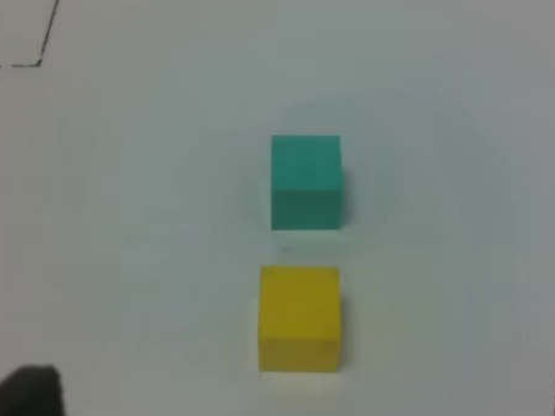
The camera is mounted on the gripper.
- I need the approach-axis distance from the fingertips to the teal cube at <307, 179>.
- 286 millimetres
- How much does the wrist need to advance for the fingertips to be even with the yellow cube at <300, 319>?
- 211 millimetres
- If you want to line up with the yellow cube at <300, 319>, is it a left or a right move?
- right
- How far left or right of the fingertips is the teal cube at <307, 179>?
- right 22 millimetres
